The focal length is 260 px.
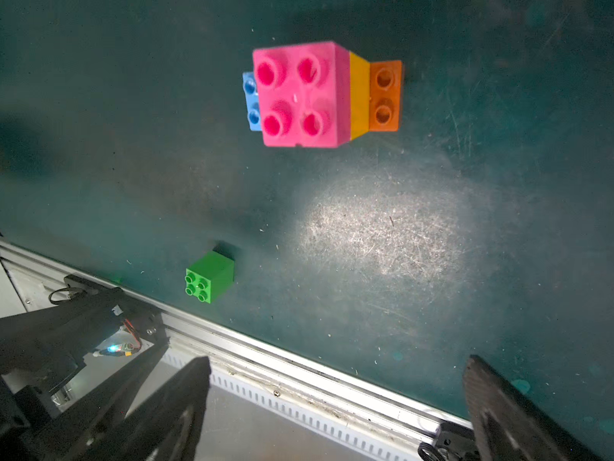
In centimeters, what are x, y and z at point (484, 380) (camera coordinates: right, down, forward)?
(5.7, 4.5, 7.8)

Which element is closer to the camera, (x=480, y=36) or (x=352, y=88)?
(x=352, y=88)

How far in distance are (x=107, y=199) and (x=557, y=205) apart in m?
0.480

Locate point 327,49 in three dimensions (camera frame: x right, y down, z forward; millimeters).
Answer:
(7, -57, 86)

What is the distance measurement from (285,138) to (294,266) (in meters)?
0.188

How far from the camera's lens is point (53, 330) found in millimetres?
353

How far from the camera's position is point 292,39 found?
0.198 meters

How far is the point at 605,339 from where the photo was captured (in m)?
0.181

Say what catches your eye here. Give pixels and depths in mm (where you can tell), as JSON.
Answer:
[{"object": "blue brick", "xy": [251, 102]}, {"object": "joined bricks", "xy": [315, 95], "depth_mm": 93}, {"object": "orange brick", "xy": [386, 95], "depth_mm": 134}, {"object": "yellow brick", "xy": [359, 95], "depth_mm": 117}]

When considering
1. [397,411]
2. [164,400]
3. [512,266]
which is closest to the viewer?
[164,400]

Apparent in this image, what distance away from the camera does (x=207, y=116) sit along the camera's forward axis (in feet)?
0.833

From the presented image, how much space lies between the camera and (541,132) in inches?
6.08

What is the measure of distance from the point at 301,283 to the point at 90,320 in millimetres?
324

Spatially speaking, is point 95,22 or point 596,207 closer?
point 596,207

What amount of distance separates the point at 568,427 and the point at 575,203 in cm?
20.4

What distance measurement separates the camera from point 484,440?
8.4 cm

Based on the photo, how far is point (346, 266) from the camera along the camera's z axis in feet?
0.826

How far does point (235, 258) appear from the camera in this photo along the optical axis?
31.0cm
